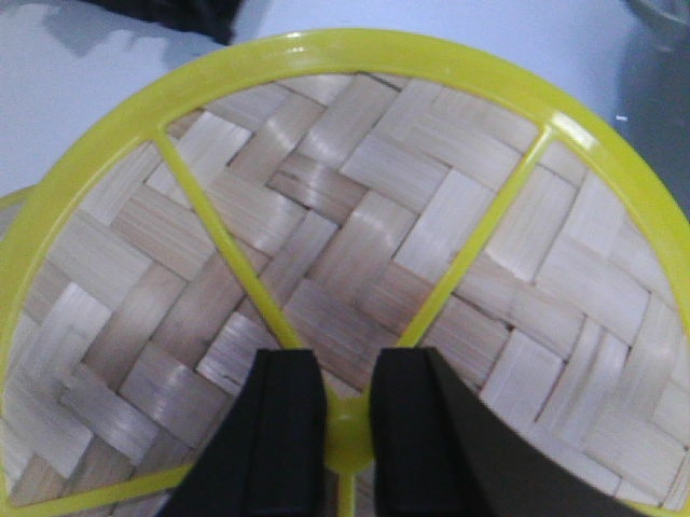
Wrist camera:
I want to know how far the spot at pixel x=467, y=206 is from the camera. No need to be exact. Answer in a sentence. -> From where the picture was taken, the spot at pixel x=467, y=206 is about 0.15 m away.
Assess if the spot at pixel x=67, y=415 is at a larger distance from the camera than the spot at pixel x=317, y=377. -> yes
Please determine how far apart the spot at pixel x=467, y=206 and the spot at pixel x=85, y=339 are. No need to be exact. Answer in a sentence. -> As the crow flies, the spot at pixel x=467, y=206 to the spot at pixel x=85, y=339 is 0.11 m.
Estimate the distance between the camera and the spot at pixel x=120, y=291. No need to be exact. Answer in a sentence. -> The camera's distance to the spot at pixel x=120, y=291 comes out to 0.14 m.
From the viewpoint of this shot, is the spot at pixel x=85, y=339 under 0.065 m away? -> no
